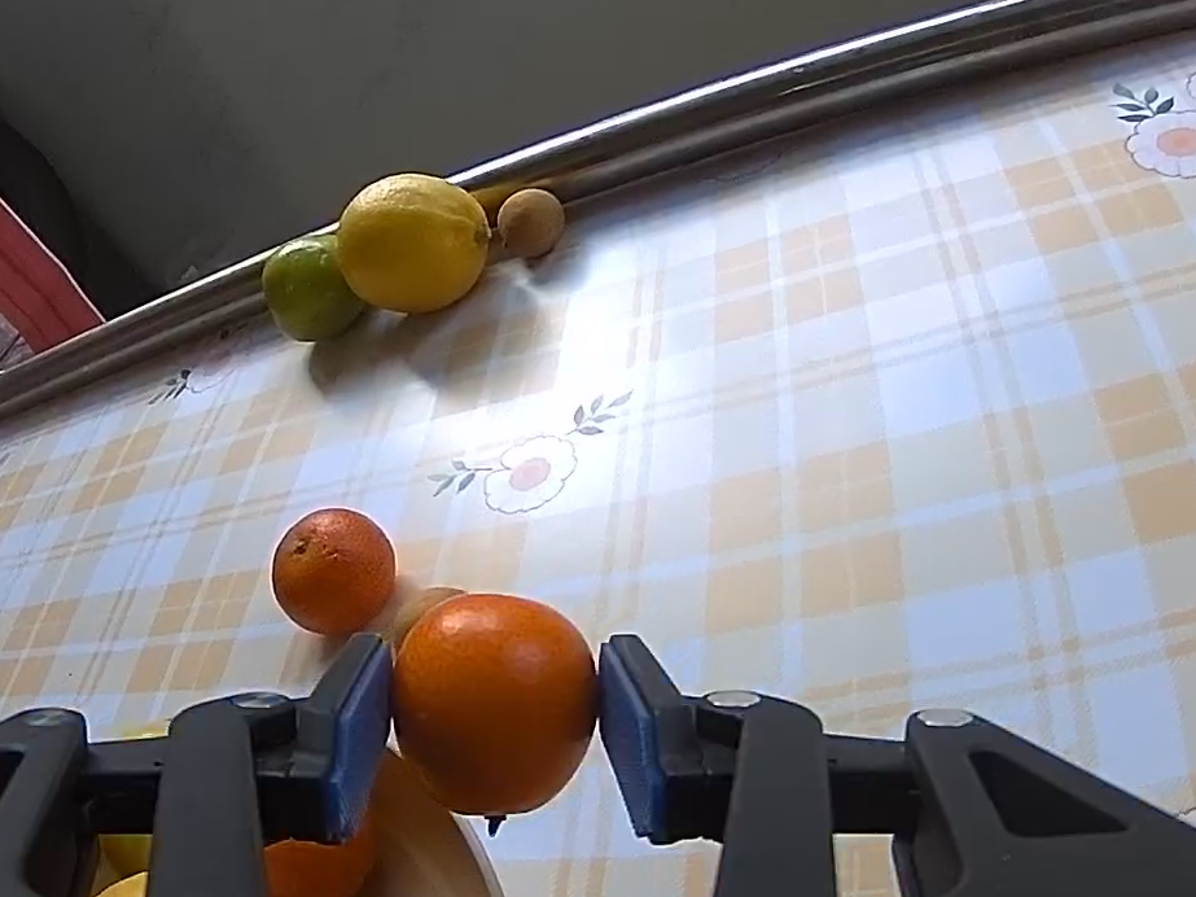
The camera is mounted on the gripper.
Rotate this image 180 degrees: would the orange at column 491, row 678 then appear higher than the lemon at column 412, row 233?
yes

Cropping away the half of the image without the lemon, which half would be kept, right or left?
left

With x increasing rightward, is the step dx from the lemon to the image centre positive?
yes

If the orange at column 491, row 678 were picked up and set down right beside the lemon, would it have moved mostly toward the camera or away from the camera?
away from the camera

